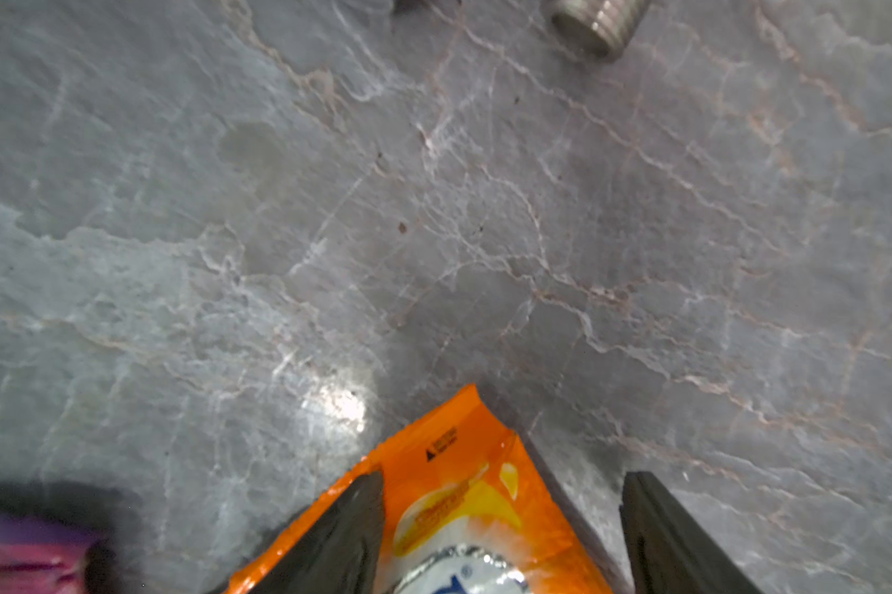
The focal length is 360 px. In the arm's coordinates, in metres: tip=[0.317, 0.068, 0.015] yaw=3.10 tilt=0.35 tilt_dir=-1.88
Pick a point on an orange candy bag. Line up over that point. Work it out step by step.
Orange candy bag: pixel (483, 558)
Spot straight below the gripper: (497, 496)
Error right in the image: about -0.005 m
Error up in the image: about -0.008 m
Image right, in the arm's axes = (cos(yaw), sin(yaw)) = (cos(3.10), sin(3.10)) = (-0.999, 0.042)
Image up, in the arm's axes = (-sin(yaw), cos(yaw)) = (-0.042, -0.999)
Move = error right * image right + error up * image up = -0.005 * (-0.999, 0.042) + (-0.008) * (-0.042, -0.999) = (0.005, 0.008) m
Goal = tip + move = (0.317, 0.068) + (0.005, 0.008) = (0.322, 0.076) m
Distance to move = sqrt(0.005^2 + 0.008^2) = 0.009 m
Already lined up (within 0.02 m)? 0.009 < 0.02, so yes
